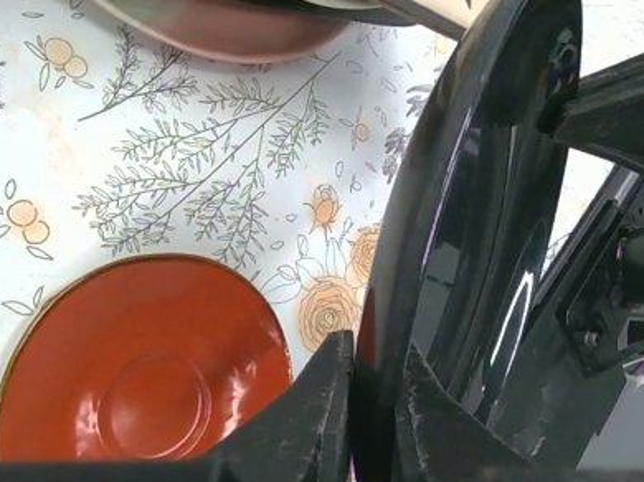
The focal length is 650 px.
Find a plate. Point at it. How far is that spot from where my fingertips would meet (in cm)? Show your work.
Where the fingertips would meet: at (370, 348), depth ≈ 14.9 cm
Plate: at (152, 355), depth ≈ 24.7 cm
Forward = object depth - fingertip depth = 24.7 - 14.9 = 9.8 cm
Right of the fingertips ≈ -8.4 cm
Down from the fingertips ≈ 1.5 cm
Distance = √(forward² + right² + down²) = √(9.8² + (-8.4)² + 1.5²) = 13.0 cm
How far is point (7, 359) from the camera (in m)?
0.221
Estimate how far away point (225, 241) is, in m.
0.281
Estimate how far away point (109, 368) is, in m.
0.234
